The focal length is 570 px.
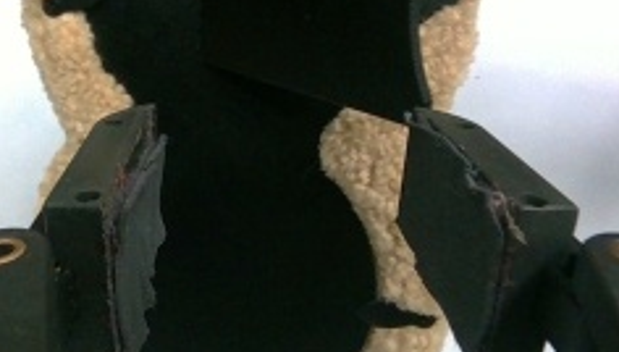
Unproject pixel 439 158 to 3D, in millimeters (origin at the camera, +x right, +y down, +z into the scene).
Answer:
(19, -3, 91)

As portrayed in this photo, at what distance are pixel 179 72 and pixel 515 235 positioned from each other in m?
0.11

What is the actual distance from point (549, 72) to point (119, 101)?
0.32 m

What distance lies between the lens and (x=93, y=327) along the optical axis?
74mm

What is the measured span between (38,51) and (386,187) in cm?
10.7

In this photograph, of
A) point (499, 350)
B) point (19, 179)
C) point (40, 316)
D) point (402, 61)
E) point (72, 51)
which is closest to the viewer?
point (40, 316)

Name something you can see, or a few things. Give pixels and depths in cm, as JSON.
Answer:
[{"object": "insole", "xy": [253, 122], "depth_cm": 15.8}]

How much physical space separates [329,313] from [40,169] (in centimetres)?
18.5

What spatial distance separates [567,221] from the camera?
0.08 metres

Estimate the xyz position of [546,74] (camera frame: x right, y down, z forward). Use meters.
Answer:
(0.152, -0.067, 0.389)

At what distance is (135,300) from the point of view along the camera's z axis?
8.0 cm

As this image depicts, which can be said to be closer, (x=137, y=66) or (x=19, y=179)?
(x=137, y=66)

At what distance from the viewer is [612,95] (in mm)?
378

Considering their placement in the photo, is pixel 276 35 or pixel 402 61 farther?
pixel 276 35

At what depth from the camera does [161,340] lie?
171mm

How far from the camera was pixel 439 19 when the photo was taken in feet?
0.48

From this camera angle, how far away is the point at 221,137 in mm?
160

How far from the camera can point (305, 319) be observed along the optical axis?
167mm
